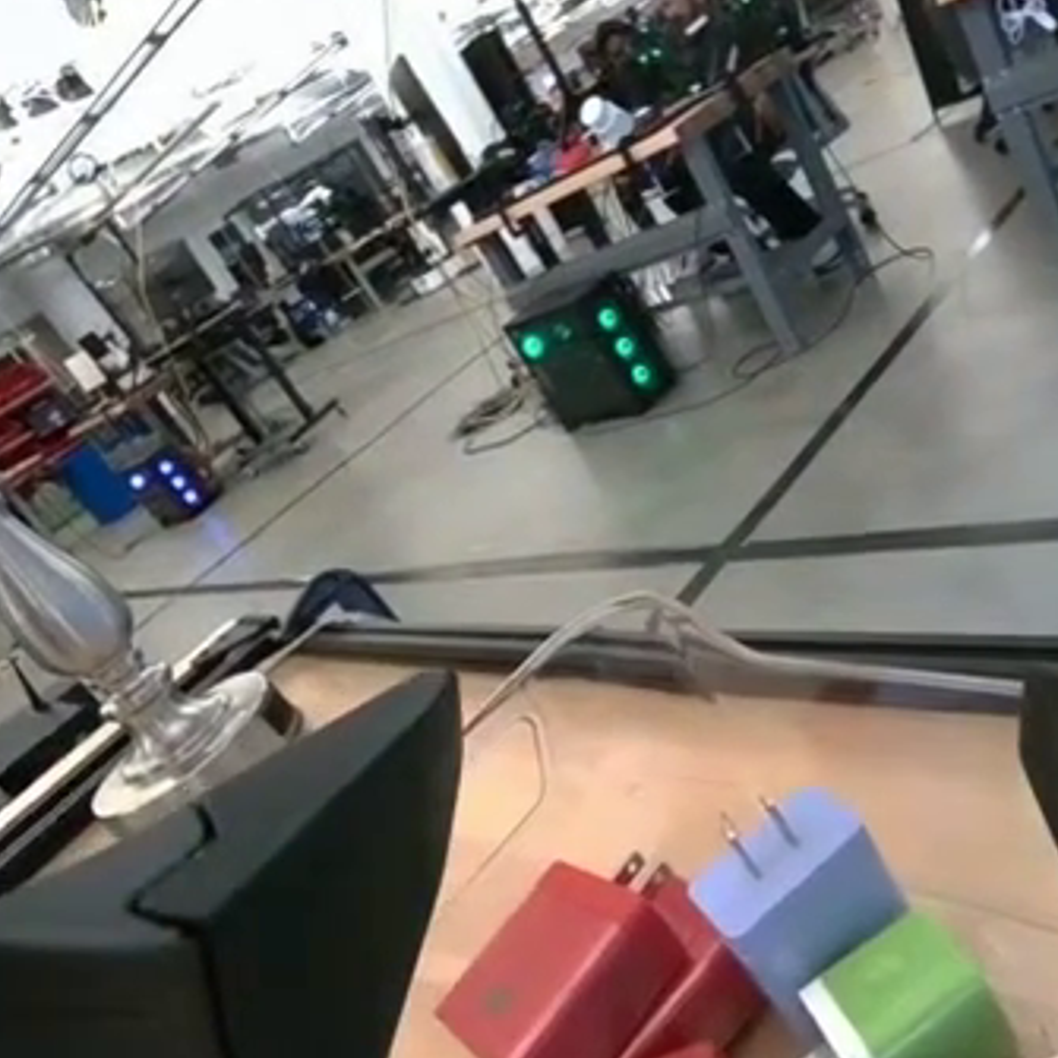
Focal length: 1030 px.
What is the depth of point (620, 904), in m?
0.28
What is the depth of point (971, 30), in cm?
270.0
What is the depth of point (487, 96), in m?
4.05
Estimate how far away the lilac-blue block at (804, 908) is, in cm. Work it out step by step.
True span ≈ 4.4 cm
Edge pixels: (744, 961), (876, 848)
Span in the image = √((876 − 744)² + (961 − 848)²) = 174 px
Distance = focal length × true span / span in the image = 1030 × 4.4 / 174 = 26.0 cm
